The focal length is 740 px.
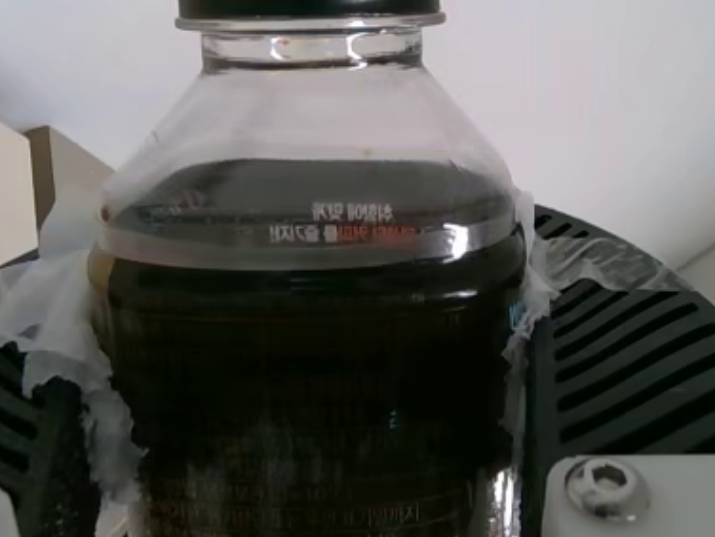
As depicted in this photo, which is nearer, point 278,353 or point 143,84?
point 278,353

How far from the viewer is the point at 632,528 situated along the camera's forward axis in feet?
0.215

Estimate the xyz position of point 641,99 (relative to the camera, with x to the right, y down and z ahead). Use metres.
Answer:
(0.390, -0.230, 0.987)

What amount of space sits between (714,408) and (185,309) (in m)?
0.060

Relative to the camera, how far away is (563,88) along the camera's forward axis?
938mm

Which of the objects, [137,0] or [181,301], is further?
[137,0]

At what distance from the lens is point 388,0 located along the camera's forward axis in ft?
0.305

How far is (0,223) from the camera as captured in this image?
0.790 metres

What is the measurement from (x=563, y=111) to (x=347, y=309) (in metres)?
0.966

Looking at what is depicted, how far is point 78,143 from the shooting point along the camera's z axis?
896mm

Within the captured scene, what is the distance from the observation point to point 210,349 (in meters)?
0.088

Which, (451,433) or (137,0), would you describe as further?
(137,0)

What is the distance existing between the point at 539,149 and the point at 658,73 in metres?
0.200

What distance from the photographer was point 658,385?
0.084 m

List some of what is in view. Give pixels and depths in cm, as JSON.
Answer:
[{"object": "black-capped bottle", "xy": [316, 393], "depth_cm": 8.8}]

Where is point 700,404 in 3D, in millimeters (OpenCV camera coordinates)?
(37, 15, 81)

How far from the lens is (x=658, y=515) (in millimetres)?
66

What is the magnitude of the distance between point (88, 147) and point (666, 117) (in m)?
0.788
